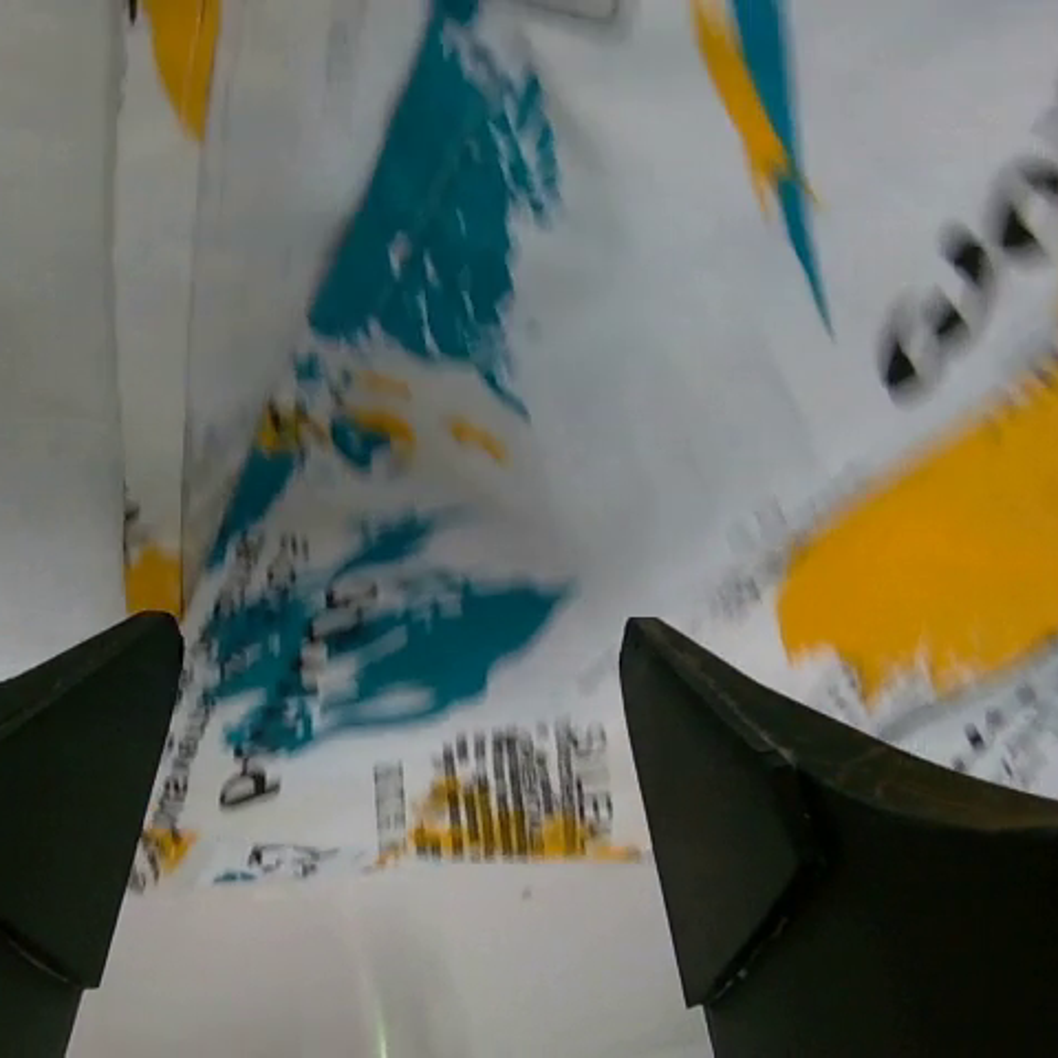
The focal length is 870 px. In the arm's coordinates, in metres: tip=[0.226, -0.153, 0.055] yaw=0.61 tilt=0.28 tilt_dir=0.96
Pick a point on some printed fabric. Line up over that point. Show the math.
Printed fabric: at (466, 331)
Where the gripper would land: (344, 456)
Error right in the picture ≈ 0.026 m
Error up in the picture ≈ 0.026 m
Picture right, in the arm's axes = (cos(yaw), sin(yaw)) = (cos(0.61), sin(0.61)) = (0.820, 0.573)
Picture up, in the arm's axes = (-sin(yaw), cos(yaw)) = (-0.573, 0.820)
Move = error right * picture right + error up * picture up = 0.026 * (0.820, 0.573) + 0.026 * (-0.573, 0.820) = (0.006, 0.036) m
New position = tip + move = (0.226, -0.153) + (0.006, 0.036) = (0.232, -0.117) m
Length of the move = sqrt(0.006^2 + 0.036^2) = 0.036 m
Lined up to begin with (within 0.02 m)? 0.036 >= 0.02, so no
